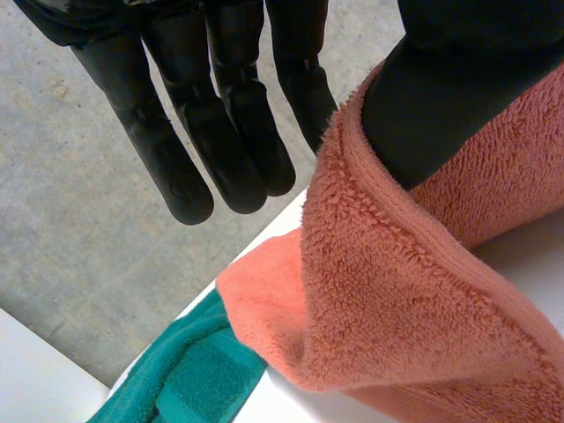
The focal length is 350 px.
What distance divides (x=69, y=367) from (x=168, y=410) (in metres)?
0.414

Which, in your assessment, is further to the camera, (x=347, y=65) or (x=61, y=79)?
(x=347, y=65)

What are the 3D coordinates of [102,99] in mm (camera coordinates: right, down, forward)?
(-305, -195, 581)

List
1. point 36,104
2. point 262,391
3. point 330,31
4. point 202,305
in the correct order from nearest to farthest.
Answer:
1. point 262,391
2. point 202,305
3. point 36,104
4. point 330,31

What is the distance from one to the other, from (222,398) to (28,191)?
0.512 metres

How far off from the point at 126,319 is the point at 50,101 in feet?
1.287

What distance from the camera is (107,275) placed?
60.8cm

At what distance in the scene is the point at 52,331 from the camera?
593mm

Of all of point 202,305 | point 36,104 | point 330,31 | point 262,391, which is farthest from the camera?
point 330,31

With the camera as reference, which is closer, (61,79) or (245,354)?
(245,354)

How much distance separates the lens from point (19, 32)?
543 mm

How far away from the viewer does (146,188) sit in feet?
2.006

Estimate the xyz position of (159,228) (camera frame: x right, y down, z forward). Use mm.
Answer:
(-222, 26, 623)

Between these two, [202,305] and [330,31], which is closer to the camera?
[202,305]

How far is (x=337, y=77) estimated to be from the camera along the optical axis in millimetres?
683

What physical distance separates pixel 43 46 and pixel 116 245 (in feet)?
1.126

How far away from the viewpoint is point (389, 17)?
27.54 inches

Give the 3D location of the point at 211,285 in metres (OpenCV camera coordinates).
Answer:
(-0.133, 0.132, 0.639)

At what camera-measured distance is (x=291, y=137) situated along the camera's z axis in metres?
0.670

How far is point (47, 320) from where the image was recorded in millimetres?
590

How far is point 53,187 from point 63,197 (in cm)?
2.3

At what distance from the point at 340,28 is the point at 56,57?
508 mm

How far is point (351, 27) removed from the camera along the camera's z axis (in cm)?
68.1
